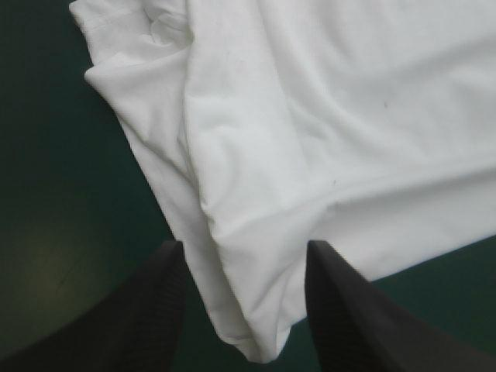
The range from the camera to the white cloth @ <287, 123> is 29.2 cm.
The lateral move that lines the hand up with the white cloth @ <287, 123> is 3.2 cm to the right.
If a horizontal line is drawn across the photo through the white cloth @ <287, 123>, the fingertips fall below it.
